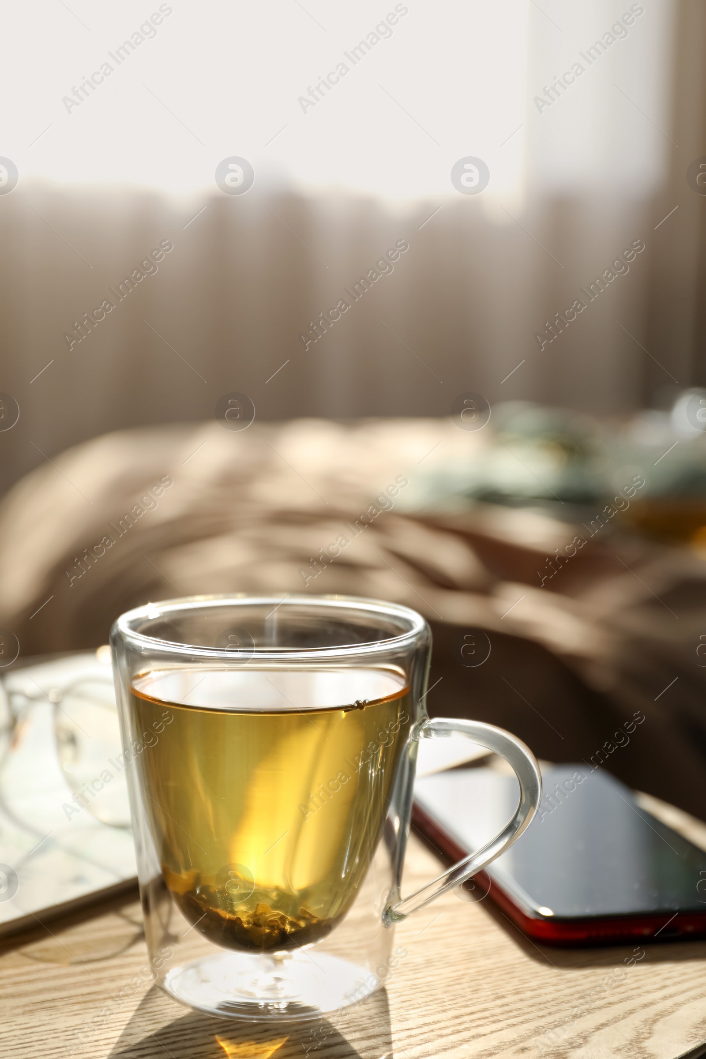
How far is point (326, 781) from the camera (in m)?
0.673
